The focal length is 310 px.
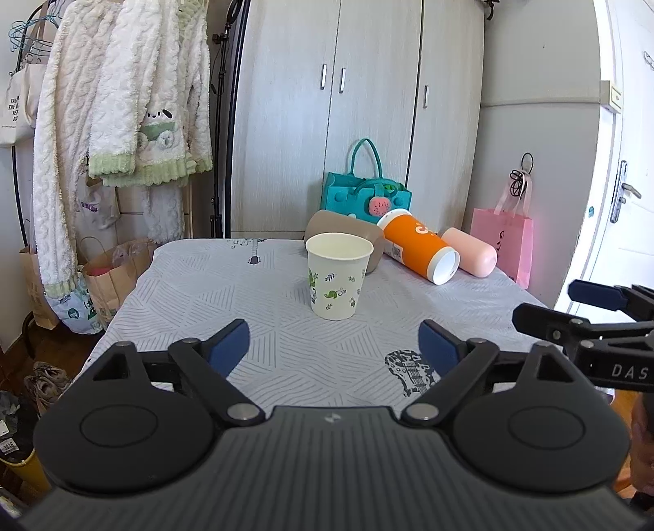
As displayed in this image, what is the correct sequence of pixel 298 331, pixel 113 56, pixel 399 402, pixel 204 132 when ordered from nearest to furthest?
pixel 399 402 < pixel 298 331 < pixel 113 56 < pixel 204 132

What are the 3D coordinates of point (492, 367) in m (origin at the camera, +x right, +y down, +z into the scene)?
(0.051, 0.036, 0.081)

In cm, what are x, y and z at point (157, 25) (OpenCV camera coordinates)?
(-40.5, -53.7, 47.0)

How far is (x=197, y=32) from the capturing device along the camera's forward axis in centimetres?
70.1

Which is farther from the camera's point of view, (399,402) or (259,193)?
(259,193)

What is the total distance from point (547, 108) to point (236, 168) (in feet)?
3.791

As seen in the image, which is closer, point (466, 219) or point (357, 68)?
point (357, 68)

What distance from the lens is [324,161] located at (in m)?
1.083

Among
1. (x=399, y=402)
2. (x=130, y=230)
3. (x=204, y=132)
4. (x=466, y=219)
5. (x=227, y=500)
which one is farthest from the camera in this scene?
(x=466, y=219)

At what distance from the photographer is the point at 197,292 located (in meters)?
0.336

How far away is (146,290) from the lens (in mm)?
311

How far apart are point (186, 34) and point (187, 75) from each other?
137mm

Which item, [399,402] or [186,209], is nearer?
[399,402]

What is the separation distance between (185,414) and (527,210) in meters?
1.178

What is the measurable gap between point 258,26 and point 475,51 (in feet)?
3.114

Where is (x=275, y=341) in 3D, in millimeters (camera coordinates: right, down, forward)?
(-53, 83, 278)

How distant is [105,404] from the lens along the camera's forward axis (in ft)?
0.167

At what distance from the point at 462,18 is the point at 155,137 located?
4.364ft

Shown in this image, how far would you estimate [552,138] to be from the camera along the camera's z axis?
2.616 feet

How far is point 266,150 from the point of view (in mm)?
1017

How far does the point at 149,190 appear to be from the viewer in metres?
0.913

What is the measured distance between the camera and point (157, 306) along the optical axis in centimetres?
29.3

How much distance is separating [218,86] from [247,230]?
2.115 ft
